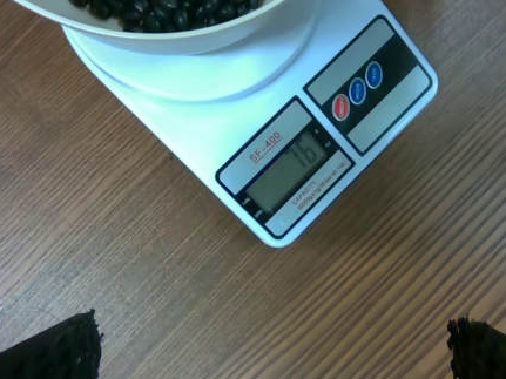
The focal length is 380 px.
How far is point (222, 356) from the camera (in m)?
0.245
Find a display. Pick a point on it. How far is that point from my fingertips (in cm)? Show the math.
Where the fingertips would meet: pixel (281, 337), depth ≈ 9.5 cm
Display: pixel (303, 155), depth ≈ 22.8 cm
Ahead = object depth - fingertip depth = 22.8 - 9.5 = 13.3 cm
Right of the fingertips ≈ 1.2 cm
Down from the fingertips ≈ -6.2 cm
Distance = sqrt(ahead^2 + right^2 + down^2) = sqrt(13.3^2 + 1.2^2 + (-6.2)^2) = 14.7 cm
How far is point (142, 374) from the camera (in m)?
0.238
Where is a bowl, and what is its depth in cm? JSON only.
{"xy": [198, 41], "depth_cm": 14.4}
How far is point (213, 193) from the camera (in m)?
0.240
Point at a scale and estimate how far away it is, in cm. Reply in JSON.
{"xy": [277, 112], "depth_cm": 22.1}
